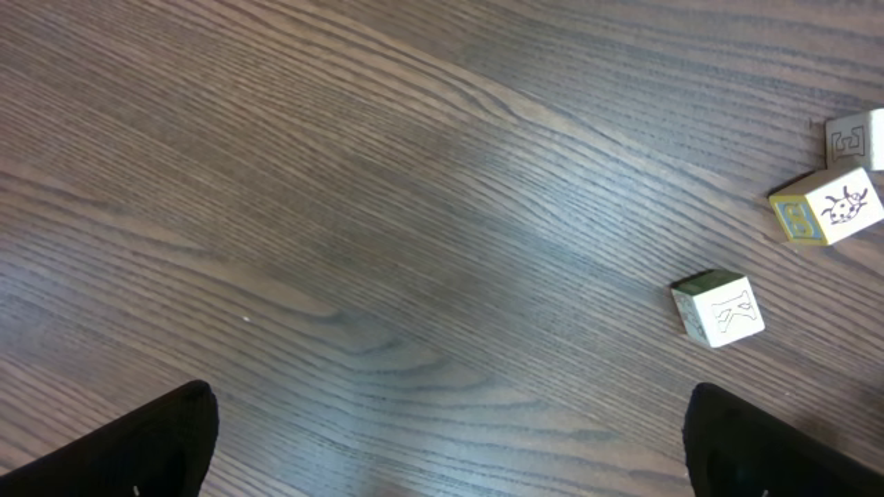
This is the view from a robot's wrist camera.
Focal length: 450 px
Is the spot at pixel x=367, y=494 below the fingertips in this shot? yes
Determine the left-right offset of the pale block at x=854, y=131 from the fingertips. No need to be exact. 21 centimetres to the right
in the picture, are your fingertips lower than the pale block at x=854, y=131 yes
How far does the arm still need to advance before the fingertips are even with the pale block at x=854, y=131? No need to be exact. 16 centimetres
